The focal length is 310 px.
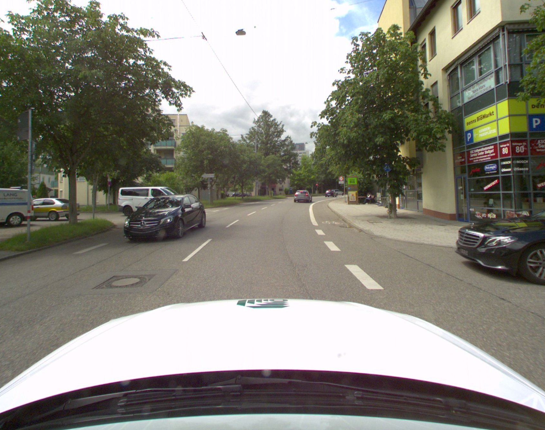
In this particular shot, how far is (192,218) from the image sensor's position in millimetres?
11589

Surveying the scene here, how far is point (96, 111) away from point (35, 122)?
225 cm

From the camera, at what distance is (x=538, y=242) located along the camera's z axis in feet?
17.3

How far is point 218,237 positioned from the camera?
33.1 feet

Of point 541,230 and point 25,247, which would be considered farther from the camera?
point 25,247

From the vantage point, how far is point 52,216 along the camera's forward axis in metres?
18.2

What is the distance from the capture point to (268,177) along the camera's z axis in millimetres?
57531

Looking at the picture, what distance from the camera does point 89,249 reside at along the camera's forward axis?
9.07 m

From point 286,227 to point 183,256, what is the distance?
640 cm

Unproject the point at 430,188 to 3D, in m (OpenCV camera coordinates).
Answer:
(8.95, -1.53, 18.17)

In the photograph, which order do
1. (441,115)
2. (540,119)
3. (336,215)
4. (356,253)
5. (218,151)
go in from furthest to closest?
(218,151)
(336,215)
(441,115)
(540,119)
(356,253)

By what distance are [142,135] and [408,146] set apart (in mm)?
15097

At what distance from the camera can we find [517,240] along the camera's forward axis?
5.29m

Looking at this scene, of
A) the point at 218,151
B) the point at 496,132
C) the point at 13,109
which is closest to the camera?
the point at 13,109

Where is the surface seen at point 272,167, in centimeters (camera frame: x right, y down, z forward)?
(-20, -888, 5754)

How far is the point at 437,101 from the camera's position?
14300 mm

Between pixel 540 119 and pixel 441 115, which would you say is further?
pixel 441 115

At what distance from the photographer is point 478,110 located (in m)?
13.6

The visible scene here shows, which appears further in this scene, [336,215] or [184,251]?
[336,215]

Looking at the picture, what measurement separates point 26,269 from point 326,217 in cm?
1453

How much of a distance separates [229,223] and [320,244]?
643 cm

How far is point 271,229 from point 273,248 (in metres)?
4.25

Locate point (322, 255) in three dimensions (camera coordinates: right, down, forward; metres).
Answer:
(1.11, 0.90, 7.31)
